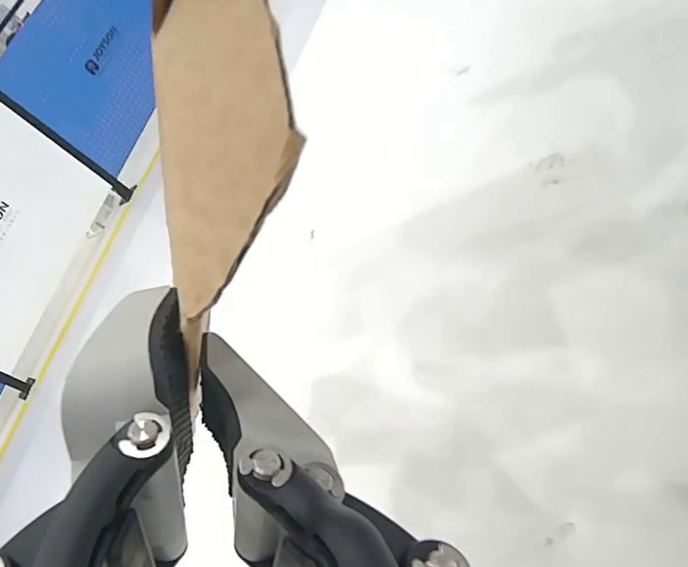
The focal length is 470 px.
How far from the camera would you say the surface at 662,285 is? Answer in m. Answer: About 0.229 metres
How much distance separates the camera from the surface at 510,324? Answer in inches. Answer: About 10.1 inches
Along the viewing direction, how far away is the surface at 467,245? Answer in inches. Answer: About 11.8 inches
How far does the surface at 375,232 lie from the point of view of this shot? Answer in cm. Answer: About 34.9 centimetres
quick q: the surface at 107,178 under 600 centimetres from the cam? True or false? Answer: True
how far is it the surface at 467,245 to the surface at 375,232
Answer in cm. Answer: About 7.1 centimetres
